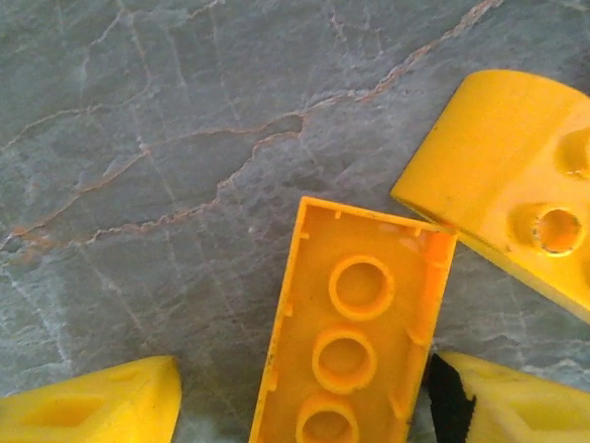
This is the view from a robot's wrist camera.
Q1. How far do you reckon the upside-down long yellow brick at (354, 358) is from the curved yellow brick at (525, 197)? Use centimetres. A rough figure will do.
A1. I get 5 centimetres.

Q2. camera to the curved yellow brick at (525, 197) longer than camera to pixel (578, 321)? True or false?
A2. false

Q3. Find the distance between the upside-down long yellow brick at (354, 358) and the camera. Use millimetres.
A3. Approximately 83 millimetres.

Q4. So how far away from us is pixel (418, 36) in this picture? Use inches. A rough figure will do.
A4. Pixel (418, 36) sits about 4 inches away.

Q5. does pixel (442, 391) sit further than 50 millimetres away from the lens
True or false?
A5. true

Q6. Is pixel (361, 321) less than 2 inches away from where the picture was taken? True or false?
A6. false

